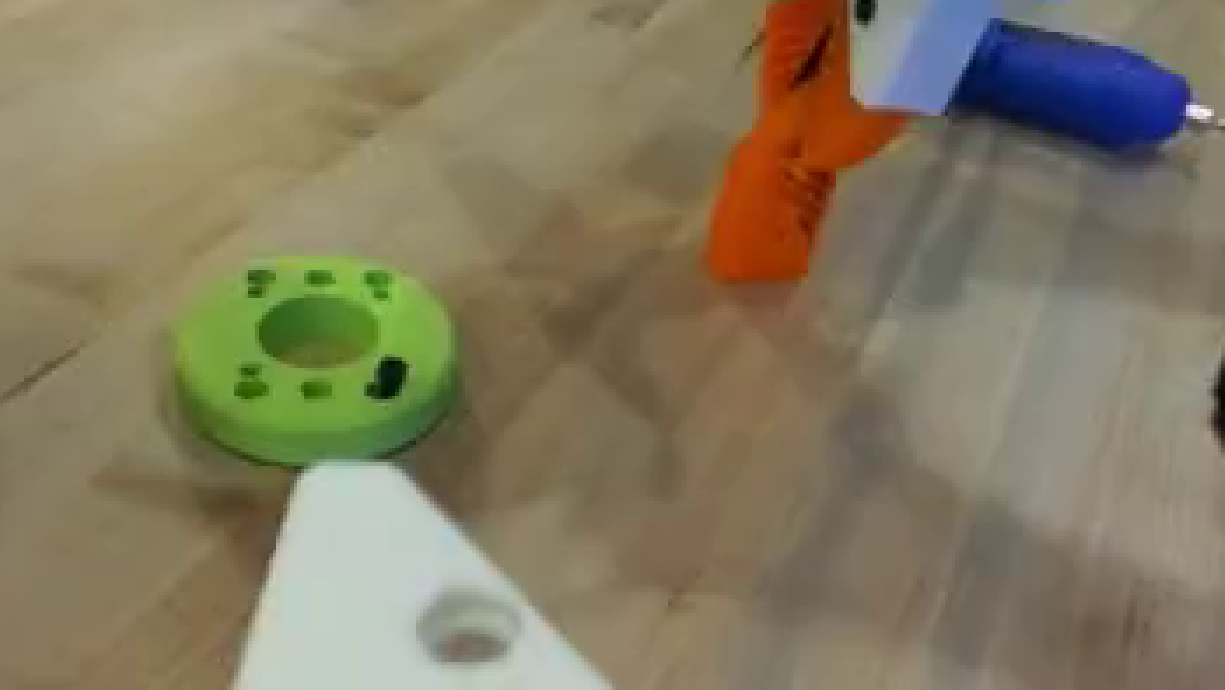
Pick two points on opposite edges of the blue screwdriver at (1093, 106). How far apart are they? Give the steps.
True size ≈ 4.7 cm
Opposite edges: (1083, 140), (1111, 46)
Size in pixels = √((1111 - 1083)² + (140 - 46)²) = 98 px
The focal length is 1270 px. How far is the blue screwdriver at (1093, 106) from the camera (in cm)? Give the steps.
Distance = focal length × true size / size in pixels = 1270 × 4.7 / 98 = 60.9 cm
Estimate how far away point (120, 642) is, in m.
0.326
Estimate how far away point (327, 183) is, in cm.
50.7
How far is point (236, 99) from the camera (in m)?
0.549
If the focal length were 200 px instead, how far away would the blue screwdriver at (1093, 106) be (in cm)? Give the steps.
Distance = focal length × true size / size in pixels = 200 × 4.7 / 98 = 9.6 cm
